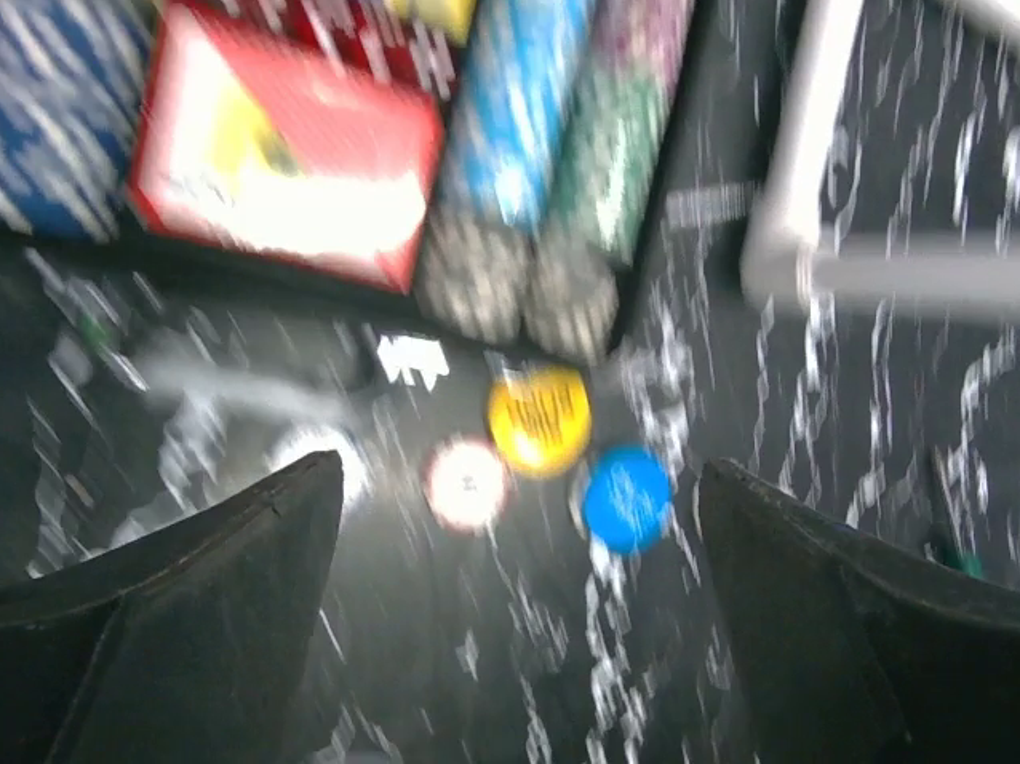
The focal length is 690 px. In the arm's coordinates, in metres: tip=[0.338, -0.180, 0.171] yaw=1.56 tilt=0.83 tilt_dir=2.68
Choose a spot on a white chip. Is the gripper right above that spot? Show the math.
White chip: at (467, 472)
Spot straight below the gripper: (361, 379)
Offset right in the image ≈ 0.046 m
Offset up in the image ≈ -0.045 m
Image right, in the arm's axes = (cos(yaw), sin(yaw)) = (cos(1.56), sin(1.56)) = (0.011, 1.000)
Image up, in the arm's axes = (-sin(yaw), cos(yaw)) = (-1.000, 0.011)
Move = offset right * image right + offset up * image up = 0.046 * (0.011, 1.000) + (-0.045) * (-1.000, 0.011) = (0.046, 0.046) m
Goal = tip + move = (0.338, -0.180) + (0.046, 0.046) = (0.384, -0.134) m
Length of the move = sqrt(0.046^2 + 0.046^2) = 0.065 m
Lined up (within 0.02 m)? 0.065 >= 0.02, so no
